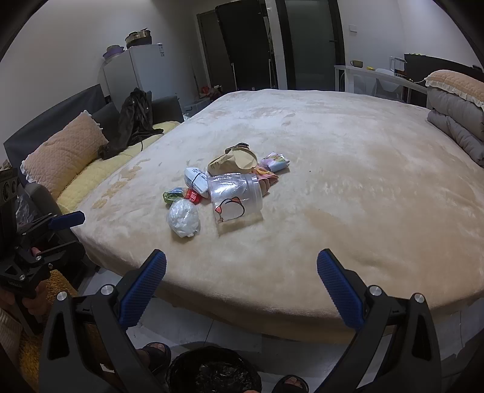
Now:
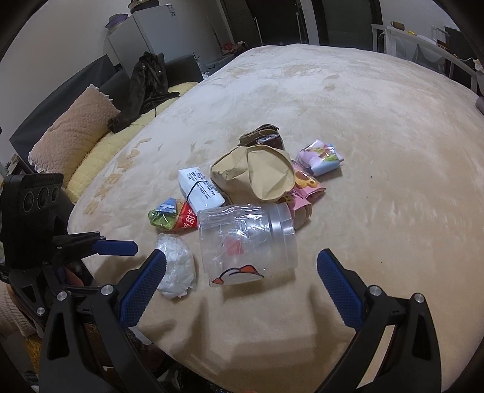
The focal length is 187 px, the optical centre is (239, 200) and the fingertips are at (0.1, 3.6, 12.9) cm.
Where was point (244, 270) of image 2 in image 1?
[233, 200]
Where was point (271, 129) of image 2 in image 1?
[244, 145]
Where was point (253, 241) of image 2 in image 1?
[237, 186]
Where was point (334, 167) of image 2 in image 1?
[283, 166]
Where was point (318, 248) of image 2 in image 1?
[276, 205]
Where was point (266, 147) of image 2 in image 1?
[242, 149]
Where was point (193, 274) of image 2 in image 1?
[198, 223]
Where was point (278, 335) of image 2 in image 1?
[258, 250]
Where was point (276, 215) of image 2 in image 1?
[249, 178]
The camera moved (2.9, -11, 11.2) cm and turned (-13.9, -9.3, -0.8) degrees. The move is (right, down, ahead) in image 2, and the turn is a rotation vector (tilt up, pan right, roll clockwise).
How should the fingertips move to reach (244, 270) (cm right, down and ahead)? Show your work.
Same point in image 1: (233, 200)
Lens distortion: small
Without the rotation = (233, 200) rotated by (13.9, 9.3, 0.8) degrees = (264, 154)
Disparity in y = 154 - 270 = -116 px
Pixels from centre = 154 - 200 = -46 px
Depth = (focal length * move down - pixels from centre * move ahead) / disparity = (187 * (-11) - (-46) * 11.2) / (-116) = (-2057 - (-515.2)) / (-116) = -1541.8 / (-116) = 13.3 cm
Right of the camera ~ 0.3 cm
Down from the camera ~ 5.2 cm
Offset = (right, down, depth) - fingertips = (0.3, 5.2, 13.3) - (0.1, 3.6, 12.9) = (0.2, 1.6, 0.4) cm
Would closing now pinch that exact spot? maybe
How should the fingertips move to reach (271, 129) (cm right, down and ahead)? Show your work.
Same point in image 1: (244, 145)
Lens distortion: small
Without the rotation = (244, 145) rotated by (13.9, 9.3, 0.8) degrees = (278, 89)
Disparity in y = 89 - 129 = -40 px
Pixels from centre = 89 - 200 = -111 px
Depth = (focal length * move down - pixels from centre * move ahead) / disparity = (187 * (-11) - (-111) * 11.2) / (-40) = (-2057 - (-1243.2)) / (-40) = -813.8 / (-40) = 20.3 cm
Right of the camera ~ 3.7 cm
Down from the camera ~ -8.3 cm
Offset = (right, down, depth) - fingertips = (3.7, -8.3, 20.3) - (0.1, 3.6, 12.9) = (3.6, -11.9, 7.4) cm
Would closing now pinch that exact spot? no
